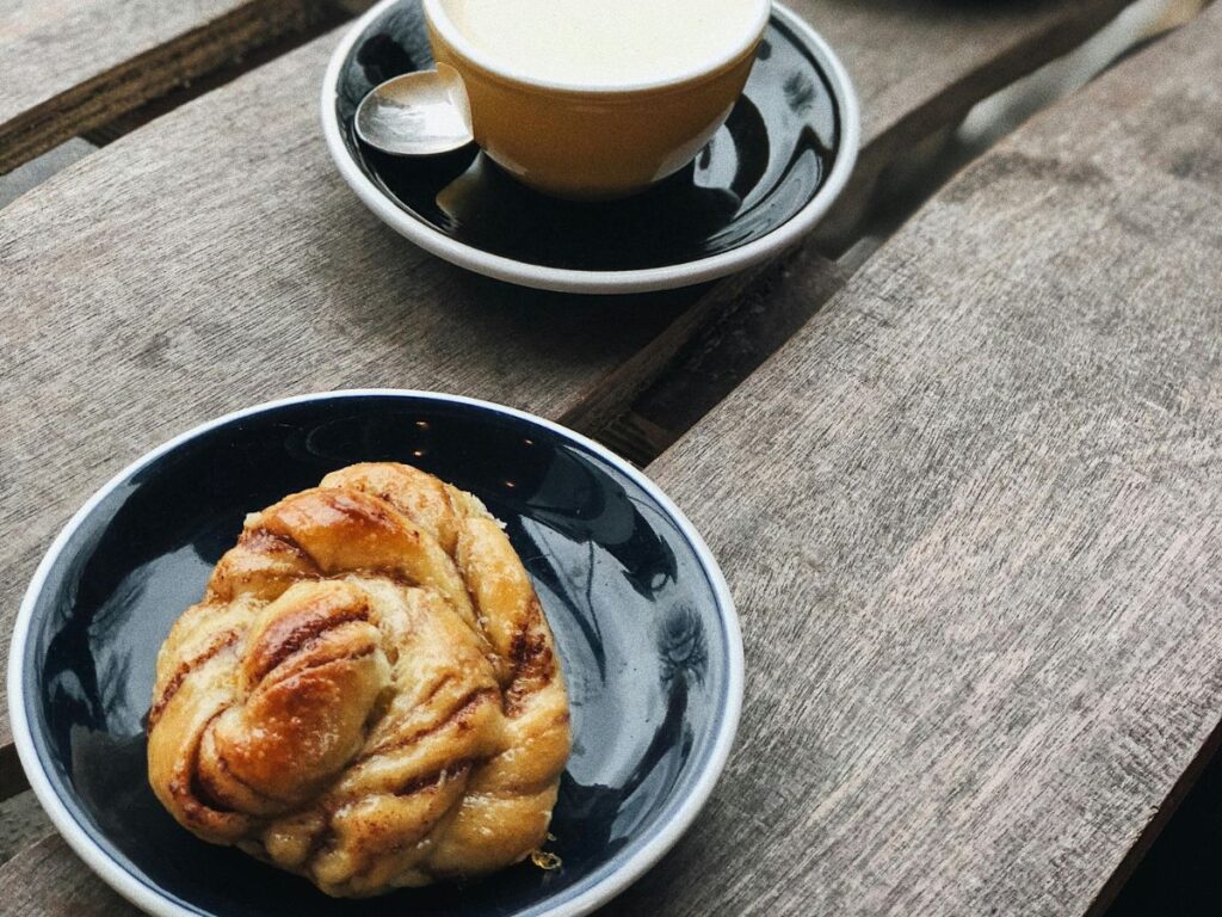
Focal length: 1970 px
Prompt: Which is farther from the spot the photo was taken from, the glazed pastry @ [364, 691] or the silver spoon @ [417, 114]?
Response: silver spoon

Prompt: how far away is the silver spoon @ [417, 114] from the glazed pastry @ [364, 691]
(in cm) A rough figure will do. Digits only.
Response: 22

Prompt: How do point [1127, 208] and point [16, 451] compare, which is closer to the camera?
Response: point [16, 451]

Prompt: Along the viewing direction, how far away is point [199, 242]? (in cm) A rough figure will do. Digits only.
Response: 56

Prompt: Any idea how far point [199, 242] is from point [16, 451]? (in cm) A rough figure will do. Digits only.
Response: 9

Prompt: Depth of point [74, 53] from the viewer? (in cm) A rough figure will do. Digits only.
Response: 62

